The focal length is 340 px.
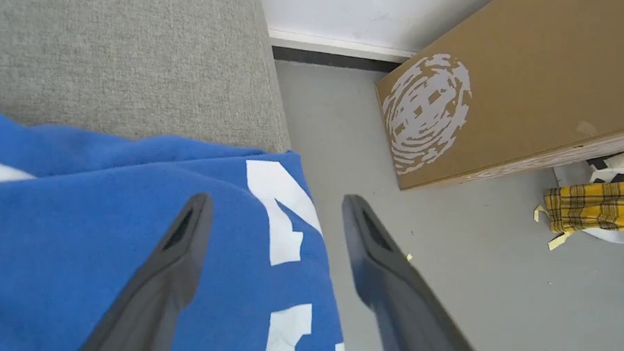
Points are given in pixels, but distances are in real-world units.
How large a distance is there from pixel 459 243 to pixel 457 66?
36.7 centimetres

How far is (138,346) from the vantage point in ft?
0.195

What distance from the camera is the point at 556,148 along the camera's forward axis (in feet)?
1.594

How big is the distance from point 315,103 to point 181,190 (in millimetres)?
543

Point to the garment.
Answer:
(43,272)

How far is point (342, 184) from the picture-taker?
645mm

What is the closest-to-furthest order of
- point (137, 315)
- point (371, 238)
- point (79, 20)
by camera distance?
1. point (137, 315)
2. point (371, 238)
3. point (79, 20)

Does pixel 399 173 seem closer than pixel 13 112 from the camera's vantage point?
No

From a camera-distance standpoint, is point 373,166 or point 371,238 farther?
point 373,166

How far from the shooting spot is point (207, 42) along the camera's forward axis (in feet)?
0.680

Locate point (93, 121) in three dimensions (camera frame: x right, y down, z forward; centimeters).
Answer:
(-10.5, -2.6, 15.3)

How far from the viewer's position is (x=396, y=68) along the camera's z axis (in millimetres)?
708

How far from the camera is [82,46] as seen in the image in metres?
0.161

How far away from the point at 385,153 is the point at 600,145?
1.085 ft

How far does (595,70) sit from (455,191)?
387 millimetres

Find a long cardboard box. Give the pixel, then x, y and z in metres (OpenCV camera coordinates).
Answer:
[550, 64], at (0.319, -0.149, 0.478)

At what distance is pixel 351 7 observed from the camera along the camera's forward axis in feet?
1.883

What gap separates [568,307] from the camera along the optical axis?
0.876m

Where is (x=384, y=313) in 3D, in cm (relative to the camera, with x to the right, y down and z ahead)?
(1.6, 3.0, 7.8)
